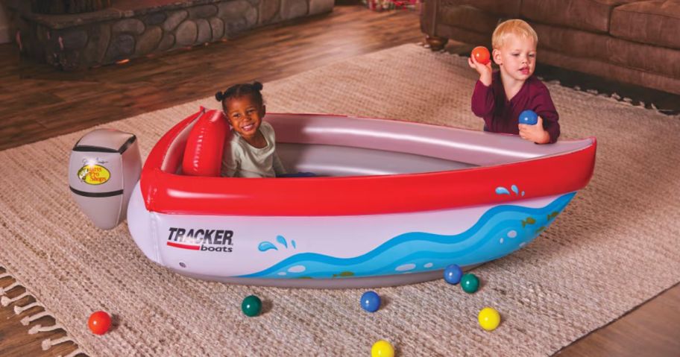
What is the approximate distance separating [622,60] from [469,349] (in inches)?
75.9

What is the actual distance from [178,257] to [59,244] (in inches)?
22.1

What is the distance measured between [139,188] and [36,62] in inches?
93.3

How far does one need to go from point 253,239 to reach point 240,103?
41 centimetres

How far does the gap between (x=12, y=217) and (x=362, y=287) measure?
47.7 inches

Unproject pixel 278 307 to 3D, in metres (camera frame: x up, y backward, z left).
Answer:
(-0.34, -1.85, 0.16)

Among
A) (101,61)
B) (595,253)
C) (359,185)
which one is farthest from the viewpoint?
(101,61)

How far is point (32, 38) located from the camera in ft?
12.5

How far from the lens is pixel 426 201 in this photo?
68.2 inches

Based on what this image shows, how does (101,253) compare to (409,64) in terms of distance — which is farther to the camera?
(409,64)

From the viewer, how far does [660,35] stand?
114 inches

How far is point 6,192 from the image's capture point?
8.05ft

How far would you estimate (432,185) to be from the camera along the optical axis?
1732 millimetres

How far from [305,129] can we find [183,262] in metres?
0.64

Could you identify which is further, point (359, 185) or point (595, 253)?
point (595, 253)

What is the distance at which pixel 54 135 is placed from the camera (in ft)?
9.64

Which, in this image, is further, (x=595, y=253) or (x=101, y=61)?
(x=101, y=61)

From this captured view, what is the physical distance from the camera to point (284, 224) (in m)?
1.75

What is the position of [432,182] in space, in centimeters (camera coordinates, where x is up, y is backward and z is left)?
(-1, -174, -23)

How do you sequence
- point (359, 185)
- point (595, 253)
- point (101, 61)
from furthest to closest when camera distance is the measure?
point (101, 61) > point (595, 253) > point (359, 185)

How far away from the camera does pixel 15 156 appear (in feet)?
8.96

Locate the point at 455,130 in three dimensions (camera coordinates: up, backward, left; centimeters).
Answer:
(15, -211, -35)

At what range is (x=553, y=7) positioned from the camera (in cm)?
323
